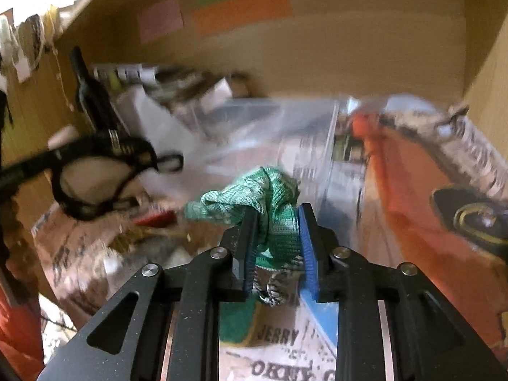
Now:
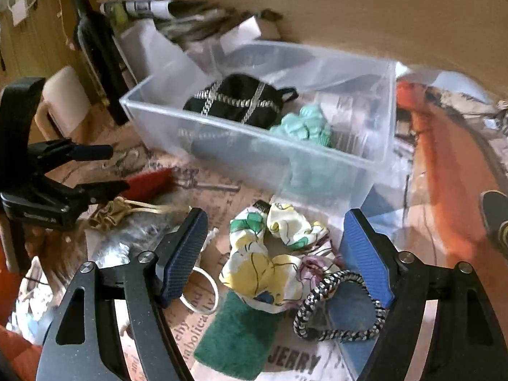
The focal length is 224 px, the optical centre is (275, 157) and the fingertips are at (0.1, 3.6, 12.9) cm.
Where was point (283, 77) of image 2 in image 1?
[253, 128]
